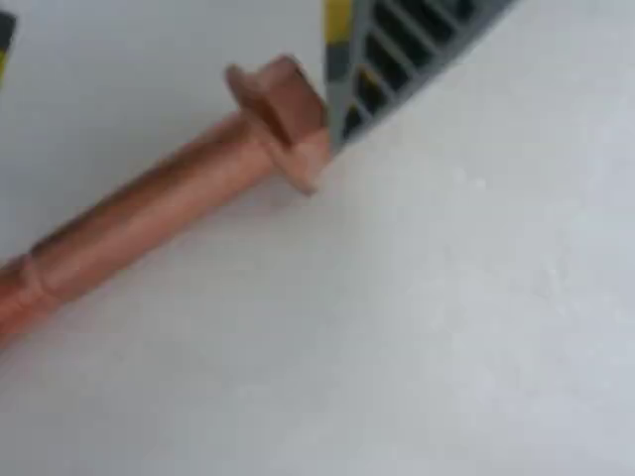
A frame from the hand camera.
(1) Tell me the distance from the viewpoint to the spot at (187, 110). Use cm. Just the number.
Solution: 13.4
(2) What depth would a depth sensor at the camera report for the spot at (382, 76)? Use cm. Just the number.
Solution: 8.4
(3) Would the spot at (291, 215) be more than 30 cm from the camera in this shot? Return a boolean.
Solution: False
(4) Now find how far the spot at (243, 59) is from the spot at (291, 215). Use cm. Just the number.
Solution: 4.9
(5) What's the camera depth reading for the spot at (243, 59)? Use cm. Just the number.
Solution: 13.3
